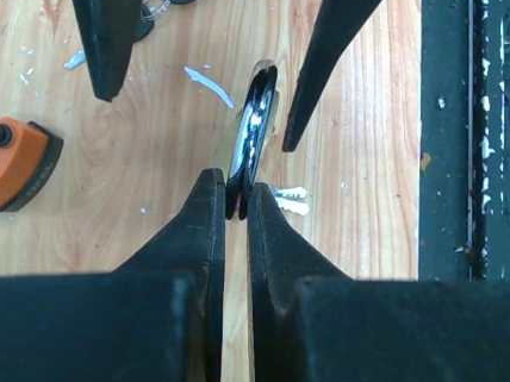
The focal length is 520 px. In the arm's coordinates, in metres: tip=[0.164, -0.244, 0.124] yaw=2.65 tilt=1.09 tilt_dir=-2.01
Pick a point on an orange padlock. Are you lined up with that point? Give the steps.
Orange padlock: at (13, 155)
Going straight down, the gripper lands at: (265, 210)
Gap right in the picture: about -0.111 m
Gap up in the picture: about 0.020 m
Picture right, in the arm's axes = (cos(yaw), sin(yaw)) = (cos(2.65), sin(2.65)) = (-0.882, 0.472)
Picture up, in the arm's axes = (-sin(yaw), cos(yaw)) = (-0.472, -0.882)
Move = gap right * picture right + gap up * picture up = -0.111 * (-0.882, 0.472) + 0.020 * (-0.472, -0.882) = (0.088, -0.070) m
Target = tip + move = (0.164, -0.244) + (0.088, -0.070) = (0.252, -0.314) m
Distance to move = sqrt(0.088^2 + (-0.070)^2) = 0.112 m
Lined up (within 0.02 m)? 0.112 >= 0.02, so no
